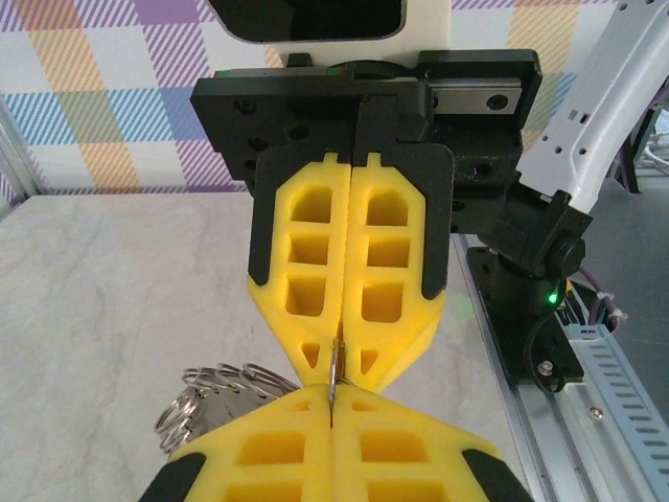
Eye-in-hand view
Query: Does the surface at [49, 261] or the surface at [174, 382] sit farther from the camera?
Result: That's the surface at [49, 261].
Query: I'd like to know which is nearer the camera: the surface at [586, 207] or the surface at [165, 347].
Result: The surface at [586, 207].
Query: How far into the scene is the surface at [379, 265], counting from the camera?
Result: It's 4.2 inches away.
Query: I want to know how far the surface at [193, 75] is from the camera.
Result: Somewhere near 24.9 inches.
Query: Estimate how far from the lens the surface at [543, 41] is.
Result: 22.5 inches or so.
